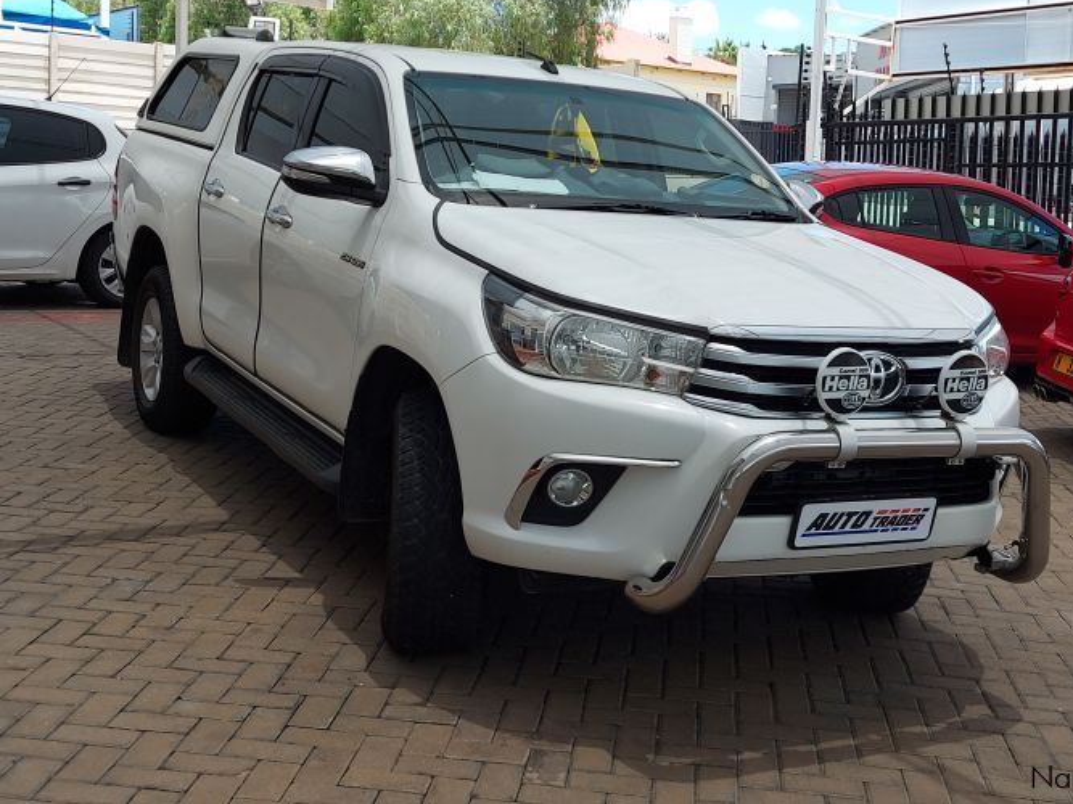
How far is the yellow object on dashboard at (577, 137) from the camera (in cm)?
536.3
